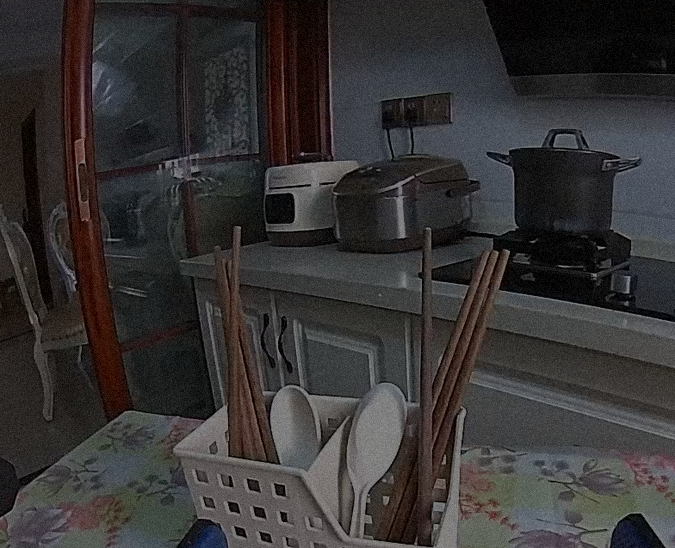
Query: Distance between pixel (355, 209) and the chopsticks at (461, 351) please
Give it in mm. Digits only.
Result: 940
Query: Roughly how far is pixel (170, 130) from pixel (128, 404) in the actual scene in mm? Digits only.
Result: 827
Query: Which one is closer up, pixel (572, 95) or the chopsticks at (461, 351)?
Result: chopsticks at (461, 351)
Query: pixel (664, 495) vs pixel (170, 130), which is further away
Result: pixel (170, 130)
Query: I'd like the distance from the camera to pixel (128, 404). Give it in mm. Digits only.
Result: 1469
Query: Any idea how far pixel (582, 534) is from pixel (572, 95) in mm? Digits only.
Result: 1014
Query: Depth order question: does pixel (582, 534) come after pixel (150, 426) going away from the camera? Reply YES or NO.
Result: NO
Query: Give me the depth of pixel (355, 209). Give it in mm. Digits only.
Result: 1218
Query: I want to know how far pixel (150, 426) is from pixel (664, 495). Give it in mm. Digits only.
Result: 603
